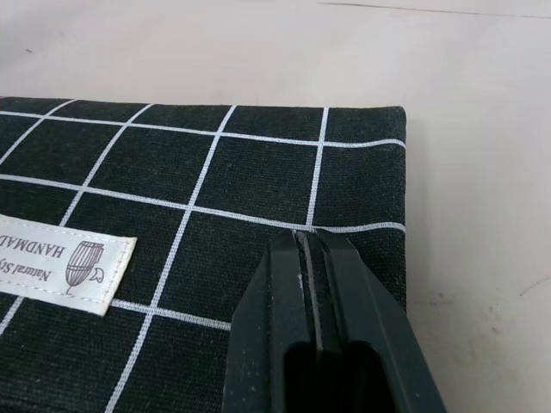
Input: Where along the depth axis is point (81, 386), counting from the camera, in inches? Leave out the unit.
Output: 3.3
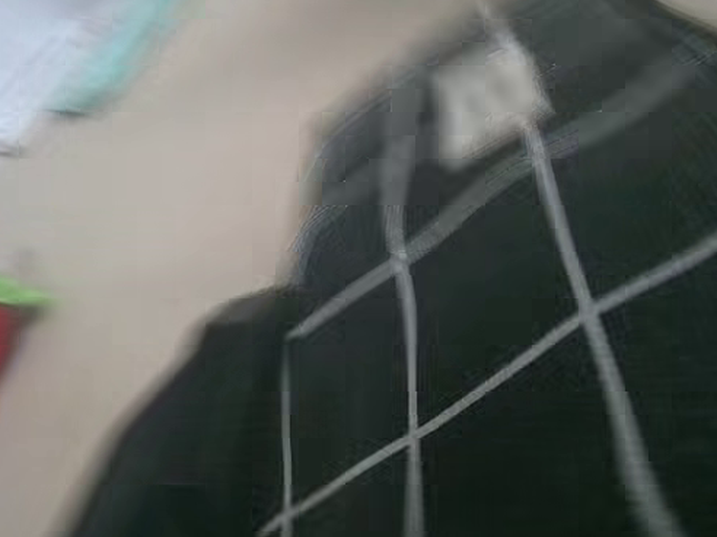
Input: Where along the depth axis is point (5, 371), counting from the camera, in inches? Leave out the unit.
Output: 13.3
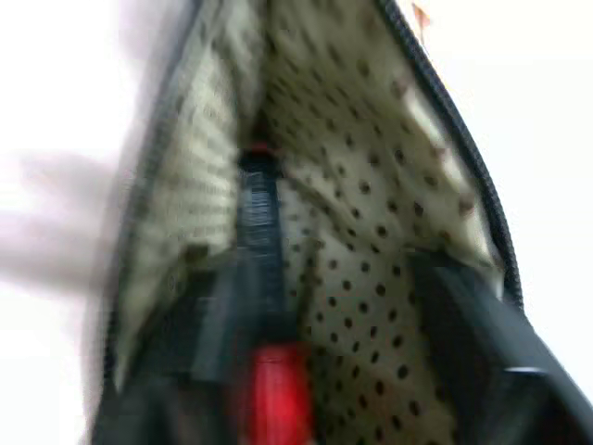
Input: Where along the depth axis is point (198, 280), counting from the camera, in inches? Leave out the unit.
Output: 2.9
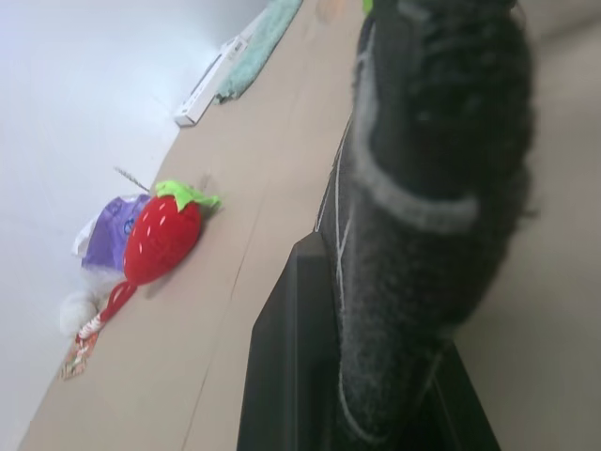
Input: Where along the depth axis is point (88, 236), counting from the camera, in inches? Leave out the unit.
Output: 17.9
